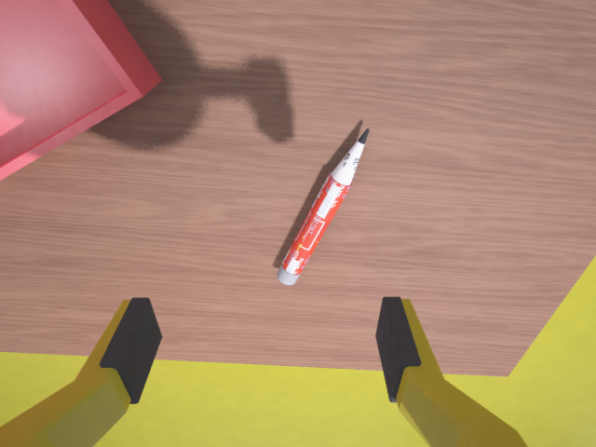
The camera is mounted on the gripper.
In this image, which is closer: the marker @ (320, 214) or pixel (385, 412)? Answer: The marker @ (320, 214)
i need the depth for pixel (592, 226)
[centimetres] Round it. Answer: 23 cm
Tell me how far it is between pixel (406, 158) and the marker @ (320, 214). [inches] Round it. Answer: 2 in
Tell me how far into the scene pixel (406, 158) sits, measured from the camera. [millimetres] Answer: 202 mm
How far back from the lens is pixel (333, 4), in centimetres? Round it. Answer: 16 cm
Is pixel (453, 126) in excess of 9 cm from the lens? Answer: Yep
